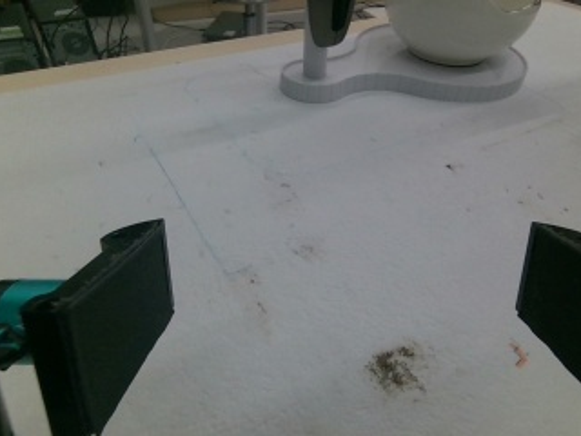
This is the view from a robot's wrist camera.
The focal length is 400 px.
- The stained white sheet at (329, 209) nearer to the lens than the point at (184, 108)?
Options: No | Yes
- Yes
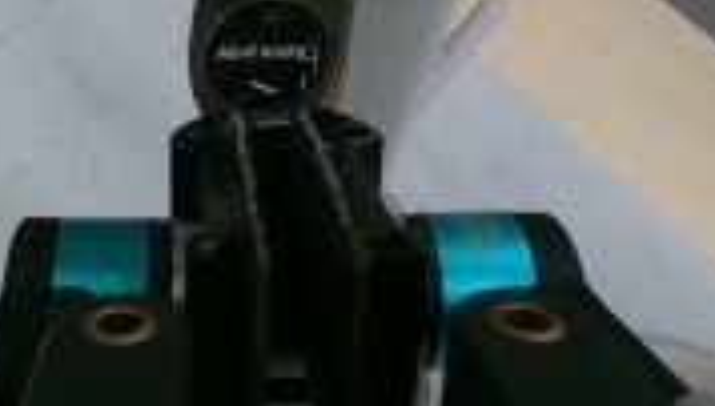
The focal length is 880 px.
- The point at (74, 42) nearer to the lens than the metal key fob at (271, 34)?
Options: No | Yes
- No
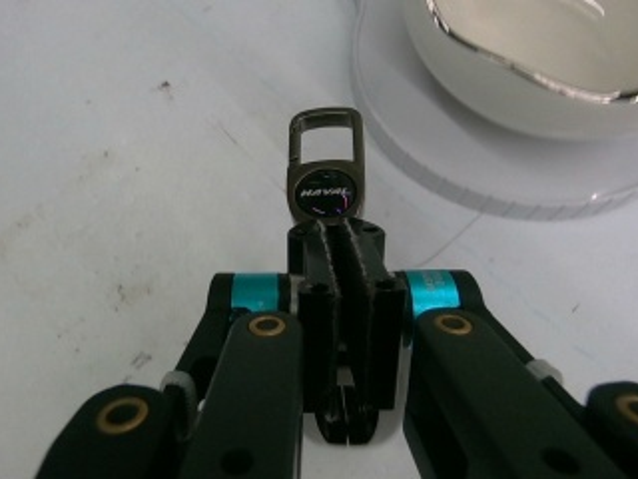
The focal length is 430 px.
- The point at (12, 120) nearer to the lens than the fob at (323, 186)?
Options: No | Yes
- No
